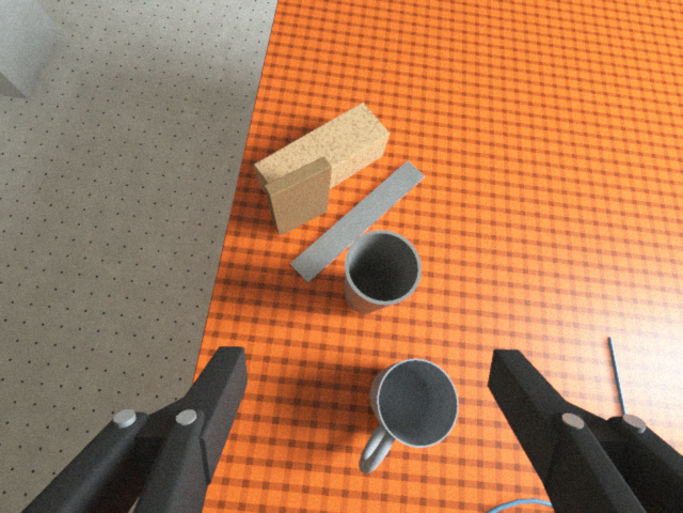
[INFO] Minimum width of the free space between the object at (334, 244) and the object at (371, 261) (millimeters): 29mm
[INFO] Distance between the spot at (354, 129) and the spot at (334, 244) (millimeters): 134mm
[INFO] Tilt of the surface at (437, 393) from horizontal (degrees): 86°
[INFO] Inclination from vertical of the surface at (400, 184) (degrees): 90°
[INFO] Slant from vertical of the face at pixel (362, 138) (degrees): 90°
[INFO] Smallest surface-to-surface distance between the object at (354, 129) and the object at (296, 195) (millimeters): 5mm
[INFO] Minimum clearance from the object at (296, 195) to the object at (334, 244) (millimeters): 19mm
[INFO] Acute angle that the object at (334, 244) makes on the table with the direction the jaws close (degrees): 45°
